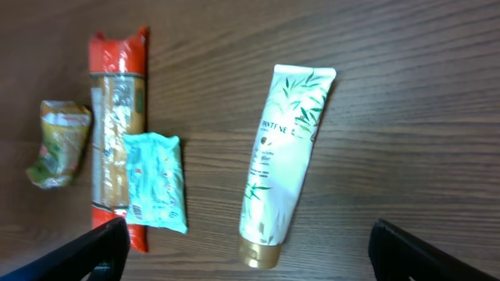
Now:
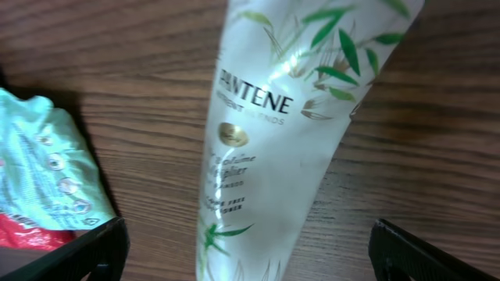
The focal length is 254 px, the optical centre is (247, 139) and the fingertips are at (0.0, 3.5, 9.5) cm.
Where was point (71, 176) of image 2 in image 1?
[171, 182]
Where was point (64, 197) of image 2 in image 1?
[165, 194]
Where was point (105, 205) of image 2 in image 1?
[182, 205]
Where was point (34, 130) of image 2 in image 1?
[164, 154]
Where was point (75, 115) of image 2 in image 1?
[181, 150]
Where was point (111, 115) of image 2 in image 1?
[200, 150]
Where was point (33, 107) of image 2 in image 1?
[170, 141]
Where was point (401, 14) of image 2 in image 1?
[317, 102]
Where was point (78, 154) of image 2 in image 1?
[178, 170]
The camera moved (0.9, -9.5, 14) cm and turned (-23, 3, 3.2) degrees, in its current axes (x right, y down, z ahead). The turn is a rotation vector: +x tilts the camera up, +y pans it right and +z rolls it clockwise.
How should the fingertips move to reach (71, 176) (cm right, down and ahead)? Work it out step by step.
Same point in image 1: (171, 182)
Lens distortion: small
Without the rotation = (171, 182) rotated by (23, -3, -3.2) degrees = (155, 83)
Shift in y = 83 - 176 = -93 px
Pixels from centre = 83 - 139 = -56 px
Depth = (focal length * move down - pixels from centre * move ahead) / shift = (254 * (-9.5) - (-56) * 14) / (-93) = (-2413 - (-784)) / (-93) = -1629 / (-93) = 17.5 cm
Right of the camera: about -12.3 cm
Down from the camera: about 2.6 cm
Offset = (right, down, depth) - fingertips = (-12.3, 2.6, 17.5) - (0.0, 3.5, 9.5) = (-12.3, -0.9, 8.0) cm
Would the fingertips close on that exact spot? no
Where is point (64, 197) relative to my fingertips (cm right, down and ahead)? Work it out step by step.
Same point in image 1: (165, 194)
Lens distortion: small
Without the rotation = (165, 194) rotated by (23, -3, -3.2) degrees = (151, 96)
Shift in y = 96 - 197 = -101 px
Pixels from centre = 96 - 139 = -43 px
Depth = (focal length * move down - pixels from centre * move ahead) / shift = (254 * (-9.5) - (-43) * 14) / (-101) = (-2413 - (-602)) / (-101) = -1811 / (-101) = 17.9 cm
Right of the camera: about -13.1 cm
Down from the camera: about 4.1 cm
Offset = (right, down, depth) - fingertips = (-13.1, 4.1, 17.9) - (0.0, 3.5, 9.5) = (-13.1, 0.6, 8.4) cm
Would the fingertips close on that exact spot? no
